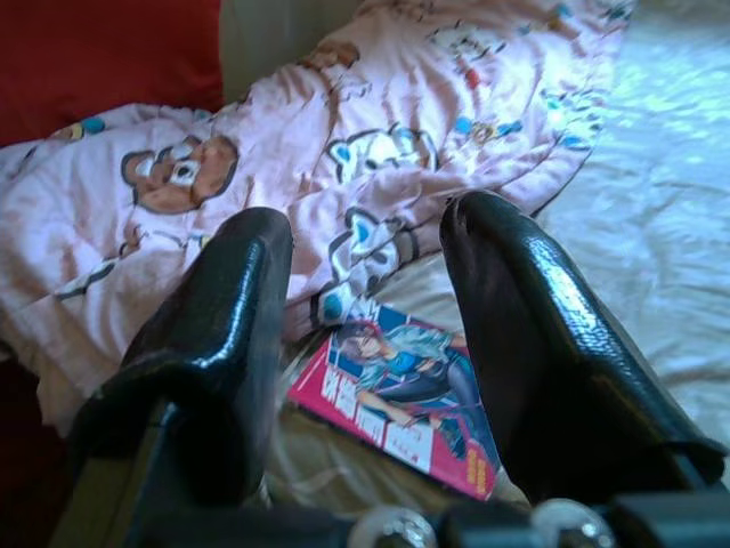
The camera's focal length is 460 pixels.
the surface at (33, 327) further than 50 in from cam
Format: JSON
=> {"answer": false}
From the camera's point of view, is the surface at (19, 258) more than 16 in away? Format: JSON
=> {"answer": true}
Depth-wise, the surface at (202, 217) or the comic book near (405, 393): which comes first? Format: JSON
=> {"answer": "comic book near (405, 393)"}
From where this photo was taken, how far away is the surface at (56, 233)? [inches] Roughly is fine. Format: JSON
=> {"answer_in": 24}
